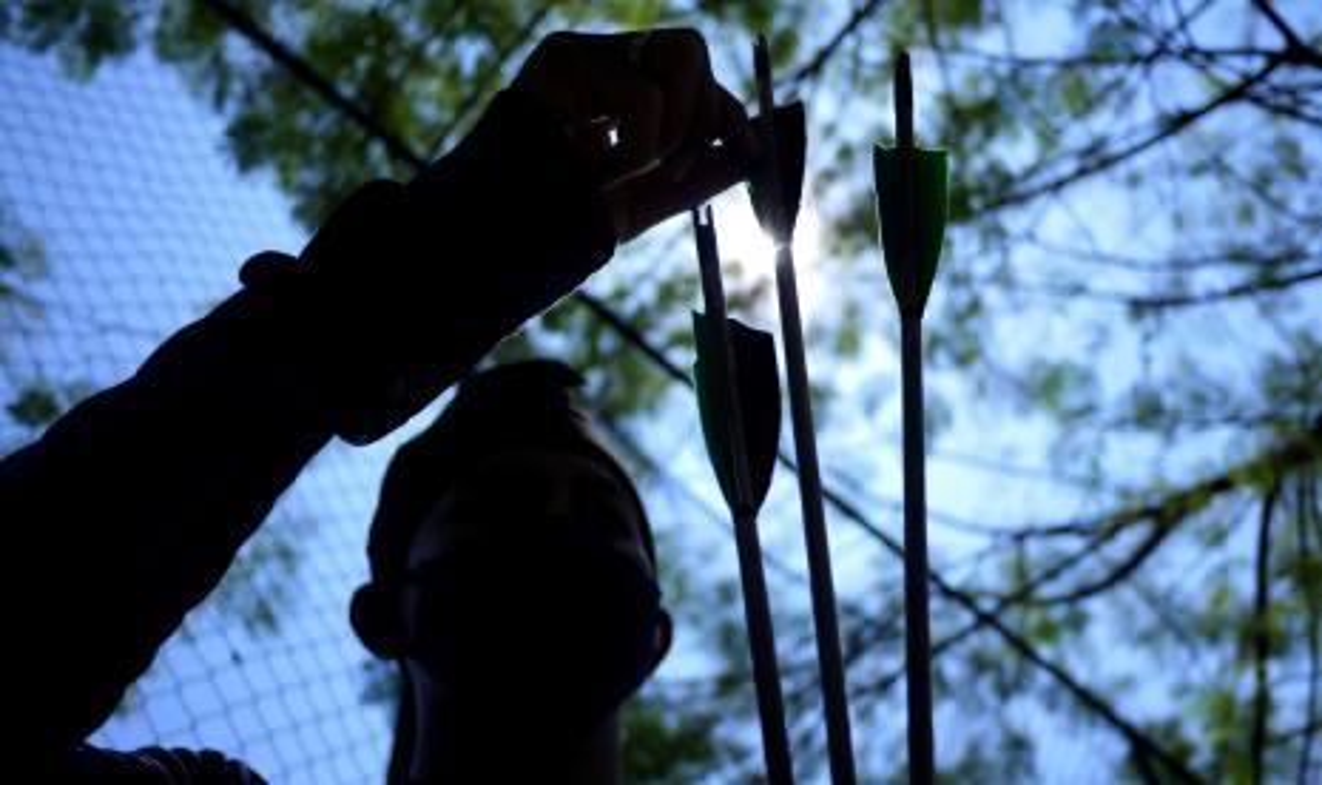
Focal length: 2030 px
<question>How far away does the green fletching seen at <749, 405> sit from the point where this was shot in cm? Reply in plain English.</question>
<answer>I'd estimate 75.5 centimeters.</answer>
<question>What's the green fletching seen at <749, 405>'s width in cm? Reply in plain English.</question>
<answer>Probably around 3.0 centimeters.</answer>
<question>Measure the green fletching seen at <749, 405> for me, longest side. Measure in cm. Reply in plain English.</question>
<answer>Estimated 7.0 centimeters.</answer>
